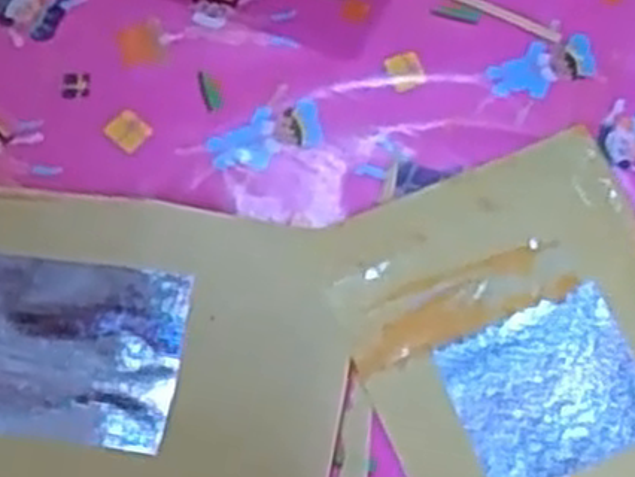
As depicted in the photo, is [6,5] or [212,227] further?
[6,5]

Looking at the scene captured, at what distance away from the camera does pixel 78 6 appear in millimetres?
636

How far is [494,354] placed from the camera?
54.1cm

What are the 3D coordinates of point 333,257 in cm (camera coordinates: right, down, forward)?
(0.8, 0.9, 56.0)

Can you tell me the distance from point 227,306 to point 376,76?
0.15 metres

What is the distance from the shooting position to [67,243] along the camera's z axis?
22.50 inches

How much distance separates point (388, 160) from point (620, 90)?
0.424 ft

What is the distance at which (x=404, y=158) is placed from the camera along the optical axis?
583 mm

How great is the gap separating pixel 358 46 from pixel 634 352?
0.716 feet

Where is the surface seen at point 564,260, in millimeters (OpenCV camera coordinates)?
(122, 11, 557)

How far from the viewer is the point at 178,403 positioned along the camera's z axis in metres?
0.54

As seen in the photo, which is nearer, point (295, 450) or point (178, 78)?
point (295, 450)

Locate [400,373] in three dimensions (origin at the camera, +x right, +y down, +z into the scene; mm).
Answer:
(40, 65, 541)

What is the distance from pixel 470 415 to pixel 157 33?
0.27 m

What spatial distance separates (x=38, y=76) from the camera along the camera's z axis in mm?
623

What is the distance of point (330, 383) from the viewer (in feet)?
1.77

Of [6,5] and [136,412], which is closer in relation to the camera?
[136,412]

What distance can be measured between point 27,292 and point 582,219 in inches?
10.80

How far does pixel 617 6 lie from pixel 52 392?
35.5 centimetres

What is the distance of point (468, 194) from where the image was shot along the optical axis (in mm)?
574

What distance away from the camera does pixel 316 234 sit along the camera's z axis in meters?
0.56
